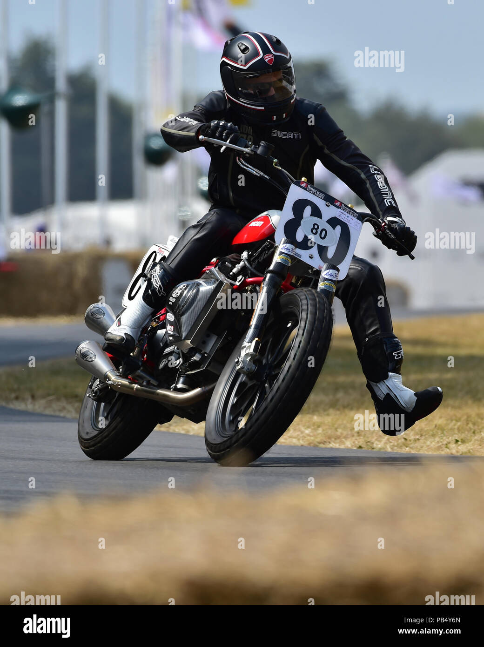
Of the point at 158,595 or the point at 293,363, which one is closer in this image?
the point at 158,595

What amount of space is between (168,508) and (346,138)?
2724mm

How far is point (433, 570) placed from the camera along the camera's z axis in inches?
107

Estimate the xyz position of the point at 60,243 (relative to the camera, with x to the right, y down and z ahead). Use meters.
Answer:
(-4.32, -1.91, 28.14)

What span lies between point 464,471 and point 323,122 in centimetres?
205

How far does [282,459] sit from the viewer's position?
5867mm

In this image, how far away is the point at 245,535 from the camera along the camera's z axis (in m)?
3.10

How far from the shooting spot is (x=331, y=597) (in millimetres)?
2645

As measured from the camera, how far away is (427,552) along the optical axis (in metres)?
2.86

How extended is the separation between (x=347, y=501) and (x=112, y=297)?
22173mm

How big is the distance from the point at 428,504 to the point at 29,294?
75.3 ft

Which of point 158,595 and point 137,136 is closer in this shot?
point 158,595

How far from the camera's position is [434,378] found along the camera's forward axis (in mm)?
10875

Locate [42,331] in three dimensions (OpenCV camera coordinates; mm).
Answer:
(-3384, 130, 20000)

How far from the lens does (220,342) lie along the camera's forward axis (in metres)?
5.26

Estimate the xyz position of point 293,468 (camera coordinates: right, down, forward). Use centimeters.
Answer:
(24, 66, 538)

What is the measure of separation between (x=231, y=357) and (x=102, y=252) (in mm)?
22700

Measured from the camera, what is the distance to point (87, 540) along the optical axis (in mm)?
3113

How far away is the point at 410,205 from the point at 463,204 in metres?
2.10

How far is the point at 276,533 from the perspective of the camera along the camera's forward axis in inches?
122
